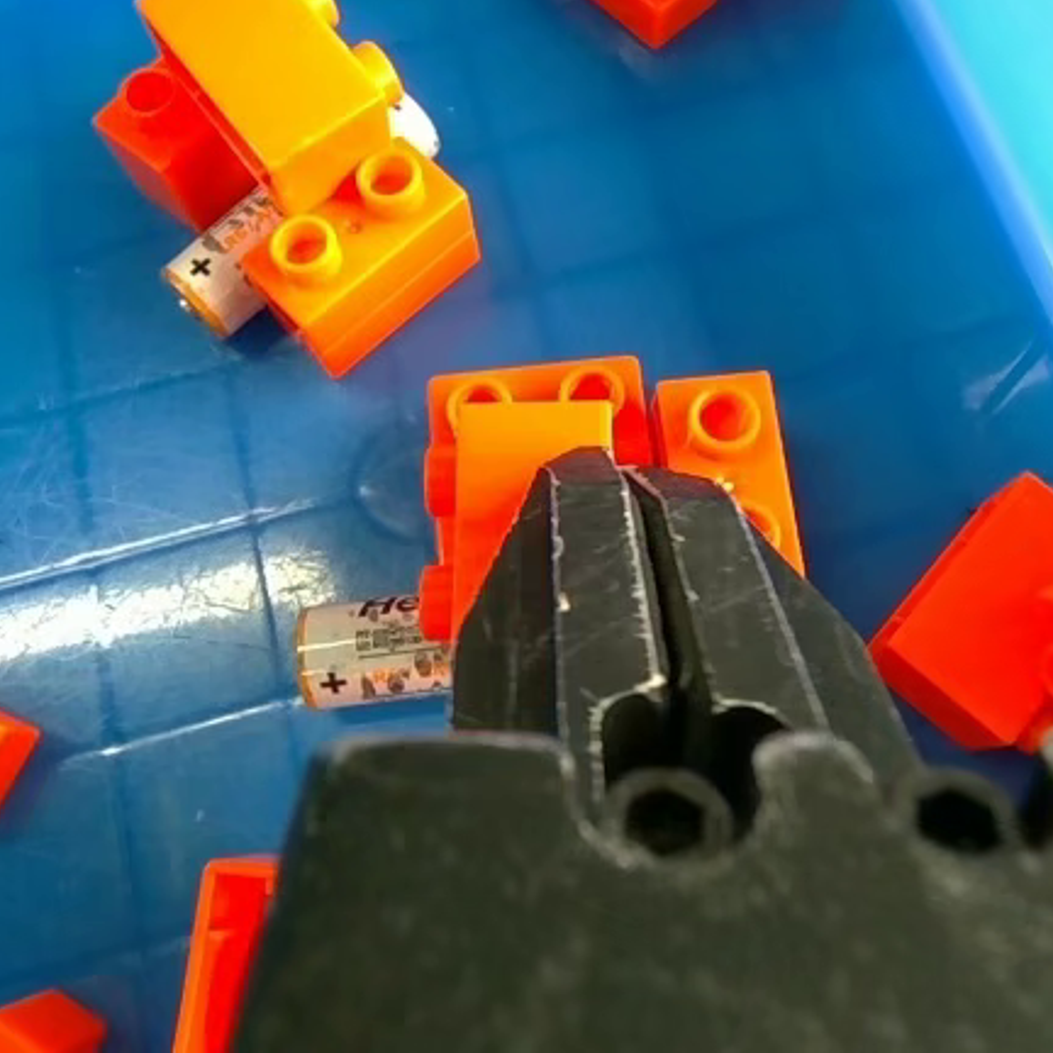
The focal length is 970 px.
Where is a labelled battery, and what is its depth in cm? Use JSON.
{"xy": [376, 642], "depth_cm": 12.2}
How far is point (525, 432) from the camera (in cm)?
11.2
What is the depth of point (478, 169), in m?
0.16
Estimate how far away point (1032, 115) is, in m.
0.16
